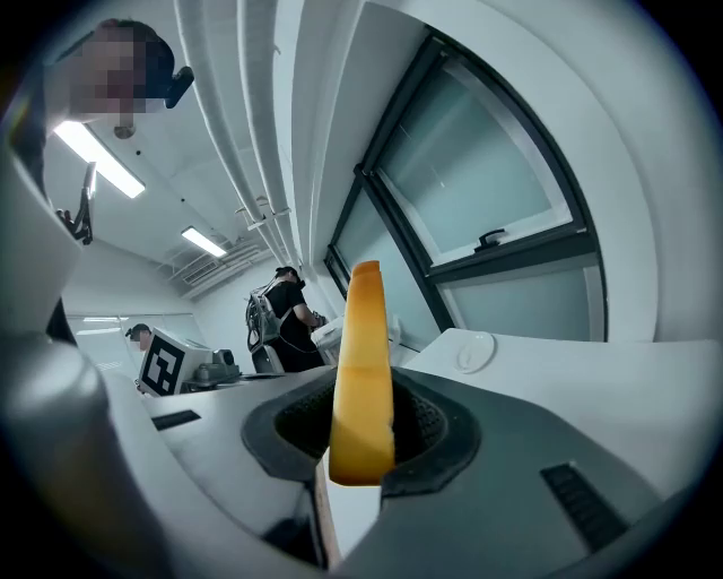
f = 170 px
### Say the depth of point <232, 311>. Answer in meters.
Close to 3.57 m.

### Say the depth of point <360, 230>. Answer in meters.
Close to 1.65 m.

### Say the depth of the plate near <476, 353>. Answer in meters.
Close to 0.42 m.

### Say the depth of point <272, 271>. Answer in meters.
Close to 3.98 m.

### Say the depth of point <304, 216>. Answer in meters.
Close to 1.79 m.

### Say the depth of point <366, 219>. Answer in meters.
Close to 1.46 m.

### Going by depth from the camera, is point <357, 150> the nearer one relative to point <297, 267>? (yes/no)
Yes.

